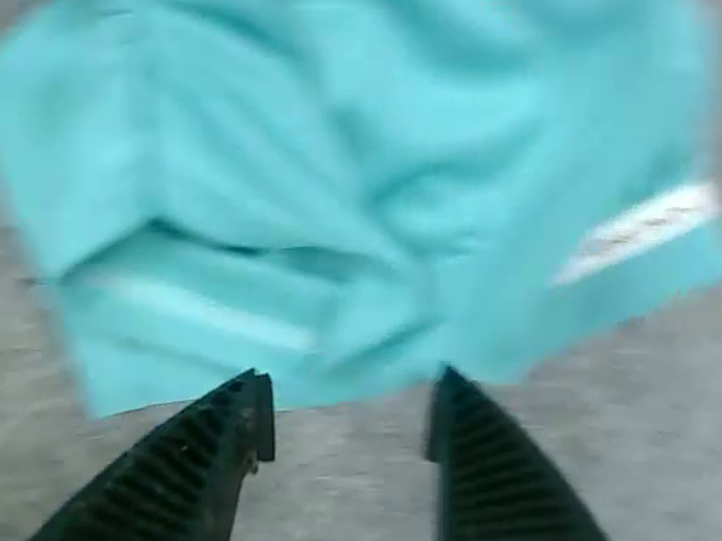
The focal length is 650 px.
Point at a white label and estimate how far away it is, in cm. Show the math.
Location: (642, 224)
Edge pixels: (567, 260), (717, 193)
Apparent size = √((717 − 567)² + (260 − 193)²) = 164 px
Real size ≈ 5.4 cm
Distance from the camera = focal length × real size ÷ apparent size = 650 × 5.4 ÷ 164 = 21.4 cm
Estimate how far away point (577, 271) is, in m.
0.215
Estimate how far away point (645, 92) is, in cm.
19.3
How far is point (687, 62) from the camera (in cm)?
19.2
